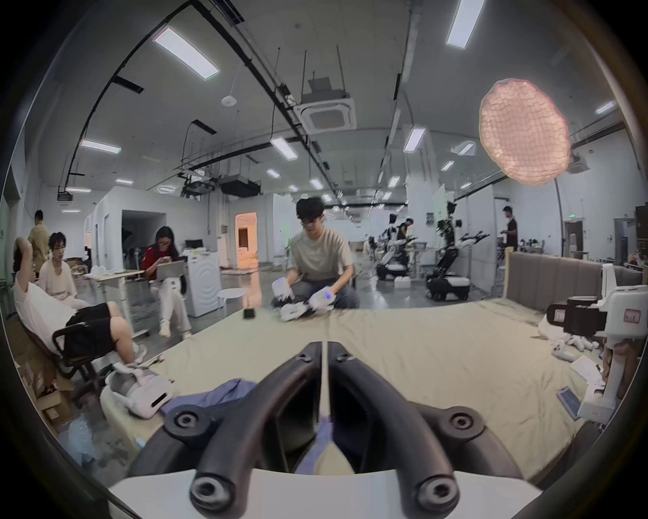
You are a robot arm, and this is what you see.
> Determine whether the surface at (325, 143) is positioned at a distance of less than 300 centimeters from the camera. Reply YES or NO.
NO
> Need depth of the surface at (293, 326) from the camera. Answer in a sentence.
That's 96 centimeters.
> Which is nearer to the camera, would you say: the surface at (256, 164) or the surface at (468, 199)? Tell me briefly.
the surface at (468, 199)
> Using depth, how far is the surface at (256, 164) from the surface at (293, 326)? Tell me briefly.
Just about 775 centimeters.
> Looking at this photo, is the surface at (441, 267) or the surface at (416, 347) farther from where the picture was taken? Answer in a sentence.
That's the surface at (441, 267).
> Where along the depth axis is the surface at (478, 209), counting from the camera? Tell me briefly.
252 centimeters.
